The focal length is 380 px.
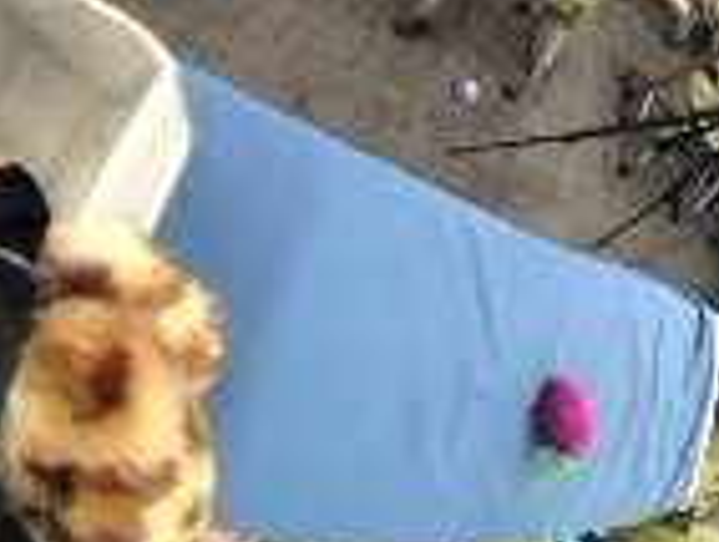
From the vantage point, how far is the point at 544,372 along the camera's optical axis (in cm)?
52.5

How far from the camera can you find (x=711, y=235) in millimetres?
1889

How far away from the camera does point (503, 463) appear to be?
1.629 feet

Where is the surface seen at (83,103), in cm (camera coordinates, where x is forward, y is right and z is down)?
(30.0, -27.2, -14.2)

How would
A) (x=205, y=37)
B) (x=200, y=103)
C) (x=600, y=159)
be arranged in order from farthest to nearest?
(x=600, y=159) > (x=205, y=37) > (x=200, y=103)

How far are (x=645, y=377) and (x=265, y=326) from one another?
672 mm

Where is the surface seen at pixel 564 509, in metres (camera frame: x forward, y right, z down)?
(0.533, 0.312, 0.411)

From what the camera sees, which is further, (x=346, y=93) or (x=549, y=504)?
(x=346, y=93)

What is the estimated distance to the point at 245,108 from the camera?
16.11 inches

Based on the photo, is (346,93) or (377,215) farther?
(346,93)

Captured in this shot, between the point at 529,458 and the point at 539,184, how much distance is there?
1218 millimetres

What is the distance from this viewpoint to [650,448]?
0.61m

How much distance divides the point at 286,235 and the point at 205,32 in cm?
104.6

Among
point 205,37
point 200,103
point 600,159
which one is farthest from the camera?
point 600,159

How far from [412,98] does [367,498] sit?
123.5 cm

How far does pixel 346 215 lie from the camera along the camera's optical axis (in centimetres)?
43.8

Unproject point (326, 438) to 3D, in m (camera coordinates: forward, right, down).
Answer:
(0.421, -0.039, 0.186)

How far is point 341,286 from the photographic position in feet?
1.42

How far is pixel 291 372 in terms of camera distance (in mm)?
412

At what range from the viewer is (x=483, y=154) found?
4.442 ft

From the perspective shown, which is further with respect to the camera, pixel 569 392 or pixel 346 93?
pixel 346 93

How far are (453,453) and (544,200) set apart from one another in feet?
4.16

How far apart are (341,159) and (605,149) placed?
1.74 meters
